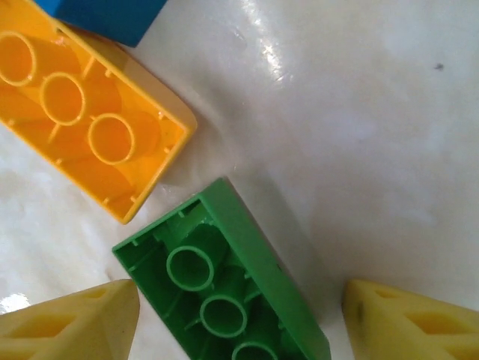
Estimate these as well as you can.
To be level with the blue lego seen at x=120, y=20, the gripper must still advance 1.7 centimetres.
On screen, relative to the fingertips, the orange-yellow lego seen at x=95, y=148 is higher.
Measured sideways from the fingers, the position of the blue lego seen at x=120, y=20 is 3.1 centimetres left.
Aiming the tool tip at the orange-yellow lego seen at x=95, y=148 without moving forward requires 3.7 centimetres left and 4.8 centimetres up.
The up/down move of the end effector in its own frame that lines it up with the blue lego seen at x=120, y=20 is 7.7 centimetres up.
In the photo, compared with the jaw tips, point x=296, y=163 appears higher.
